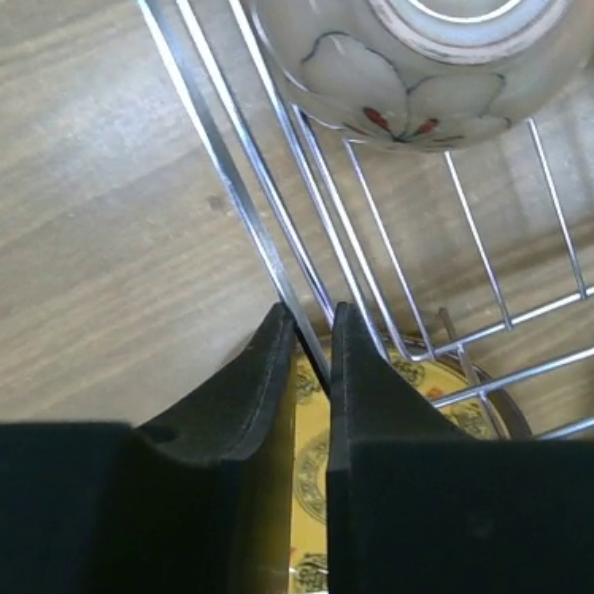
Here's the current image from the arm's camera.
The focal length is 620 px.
jaw tip to the rack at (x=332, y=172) distance = 9.9 centimetres
the yellow patterned plate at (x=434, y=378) from gripper fingertips = 12.2 centimetres
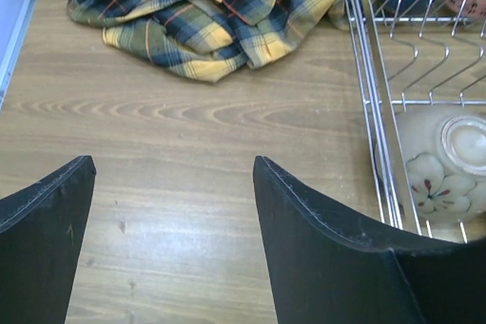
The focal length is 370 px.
jaw tip to the dish rack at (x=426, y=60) distance = 42.0 centimetres
